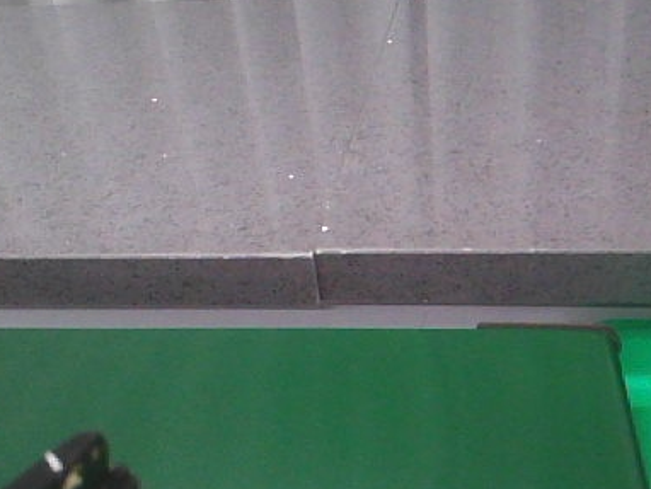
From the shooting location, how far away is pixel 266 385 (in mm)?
461

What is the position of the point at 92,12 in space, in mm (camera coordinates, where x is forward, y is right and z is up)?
(1111, -297, 297)

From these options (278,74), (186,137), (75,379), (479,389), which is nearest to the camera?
(479,389)

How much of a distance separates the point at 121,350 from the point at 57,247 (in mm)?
107

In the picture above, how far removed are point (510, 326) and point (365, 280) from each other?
100mm

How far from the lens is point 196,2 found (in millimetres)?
1116

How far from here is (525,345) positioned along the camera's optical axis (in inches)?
18.37

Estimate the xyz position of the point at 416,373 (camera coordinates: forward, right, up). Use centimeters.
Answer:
(45.6, 5.0, -7.1)

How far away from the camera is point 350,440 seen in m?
0.420

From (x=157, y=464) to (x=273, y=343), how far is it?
0.334 ft

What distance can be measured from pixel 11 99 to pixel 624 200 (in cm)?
58.5

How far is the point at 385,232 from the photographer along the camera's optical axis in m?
0.544

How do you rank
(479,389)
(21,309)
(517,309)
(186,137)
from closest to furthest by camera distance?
(479,389) → (517,309) → (21,309) → (186,137)

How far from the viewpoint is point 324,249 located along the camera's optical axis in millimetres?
532

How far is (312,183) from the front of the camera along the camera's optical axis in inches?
24.29

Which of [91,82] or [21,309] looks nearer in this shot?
[21,309]

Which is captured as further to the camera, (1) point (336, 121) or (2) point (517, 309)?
(1) point (336, 121)

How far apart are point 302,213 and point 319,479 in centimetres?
22.1

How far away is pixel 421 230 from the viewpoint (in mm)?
541

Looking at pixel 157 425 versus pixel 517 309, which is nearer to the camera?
pixel 157 425

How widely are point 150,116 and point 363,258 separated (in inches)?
12.70

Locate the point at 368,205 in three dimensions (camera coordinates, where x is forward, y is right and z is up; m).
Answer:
(0.579, 0.030, 0.027)

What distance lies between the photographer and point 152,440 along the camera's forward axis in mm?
435
